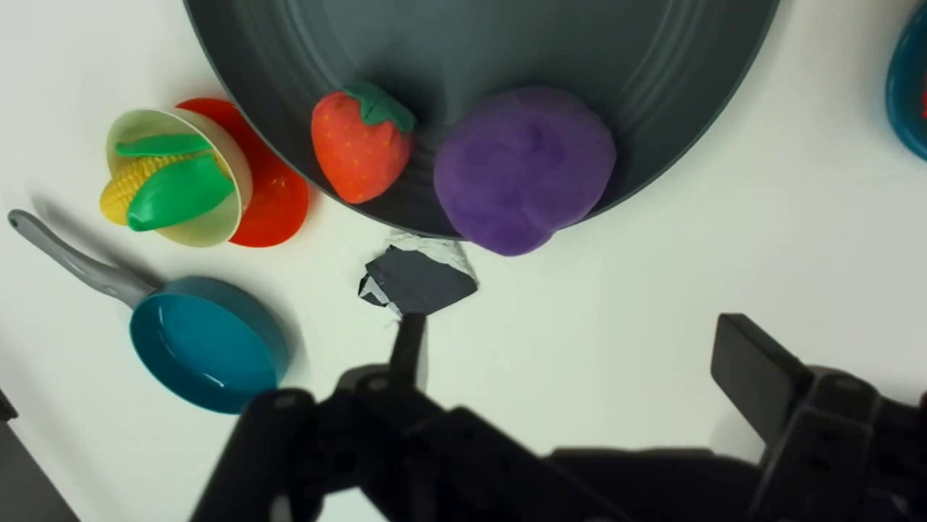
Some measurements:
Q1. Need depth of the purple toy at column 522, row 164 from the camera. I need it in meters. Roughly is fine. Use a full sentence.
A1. The purple toy at column 522, row 164 has a depth from the camera of 0.22 meters.

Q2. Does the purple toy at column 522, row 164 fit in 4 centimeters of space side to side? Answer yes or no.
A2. No.

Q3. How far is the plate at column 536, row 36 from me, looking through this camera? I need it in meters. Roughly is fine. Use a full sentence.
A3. The z-distance from the camera to the plate at column 536, row 36 is 0.25 meters.

